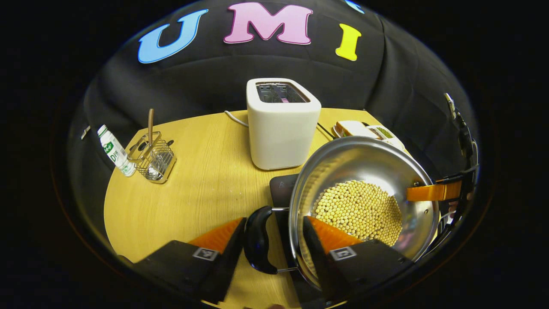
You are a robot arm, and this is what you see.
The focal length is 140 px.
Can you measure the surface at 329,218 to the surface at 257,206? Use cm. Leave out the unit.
14.0
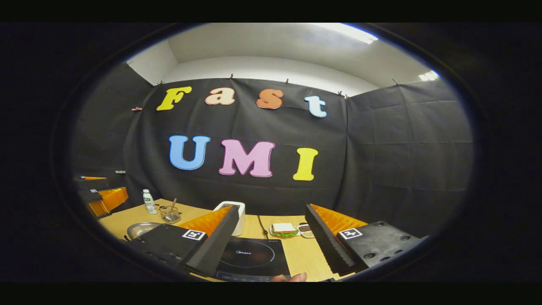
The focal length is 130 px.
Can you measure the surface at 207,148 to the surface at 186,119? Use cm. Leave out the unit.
32.6
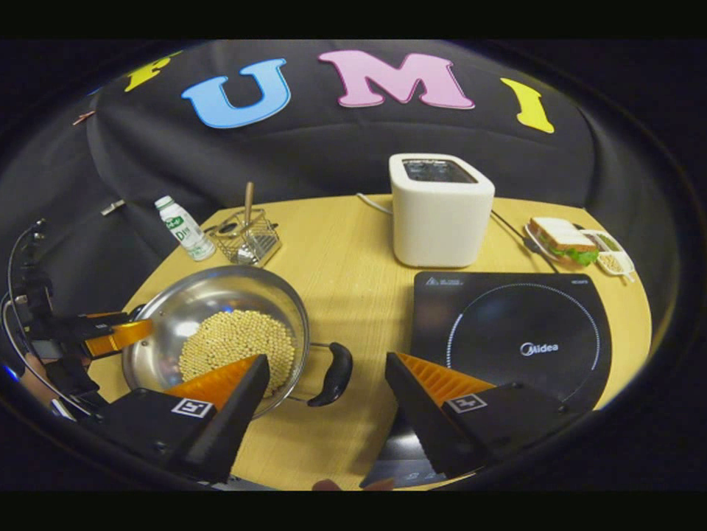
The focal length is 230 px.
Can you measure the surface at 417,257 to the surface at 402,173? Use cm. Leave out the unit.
13.4
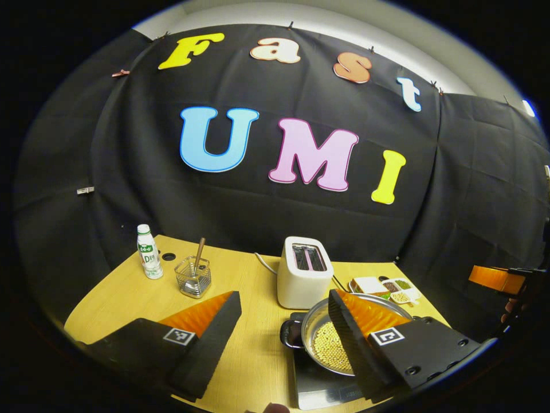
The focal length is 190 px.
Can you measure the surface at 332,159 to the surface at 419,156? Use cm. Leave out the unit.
55.7
